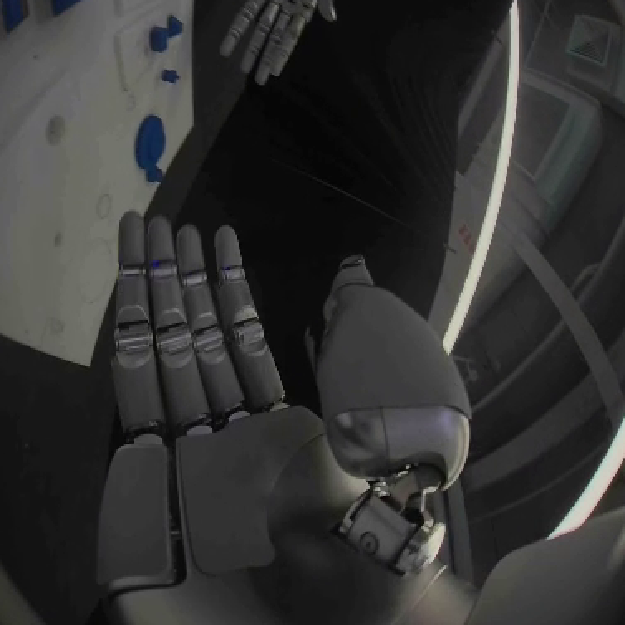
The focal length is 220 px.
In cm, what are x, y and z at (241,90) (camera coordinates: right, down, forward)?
(-21.8, -56.4, 53.7)

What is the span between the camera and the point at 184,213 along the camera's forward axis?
437 mm

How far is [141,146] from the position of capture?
18.9 centimetres

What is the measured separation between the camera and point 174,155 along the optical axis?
0.301 meters

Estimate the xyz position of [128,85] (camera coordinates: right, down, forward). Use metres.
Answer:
(-0.189, -0.186, 0.128)

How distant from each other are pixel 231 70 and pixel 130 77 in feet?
1.328

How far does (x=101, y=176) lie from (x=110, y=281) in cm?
12.0

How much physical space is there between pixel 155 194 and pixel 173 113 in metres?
0.110

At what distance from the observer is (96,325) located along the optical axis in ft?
0.663

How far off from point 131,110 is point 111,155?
5.1cm

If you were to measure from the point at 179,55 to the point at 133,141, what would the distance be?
0.423ft

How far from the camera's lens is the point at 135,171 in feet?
0.666

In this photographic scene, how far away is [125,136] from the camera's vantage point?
0.158 meters

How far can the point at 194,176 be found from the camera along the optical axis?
0.435m

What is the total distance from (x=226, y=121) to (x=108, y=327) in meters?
0.592

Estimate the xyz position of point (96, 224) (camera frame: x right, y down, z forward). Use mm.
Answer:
(-233, -70, 160)

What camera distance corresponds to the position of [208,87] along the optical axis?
0.321m

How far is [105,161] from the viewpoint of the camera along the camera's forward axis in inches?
5.48
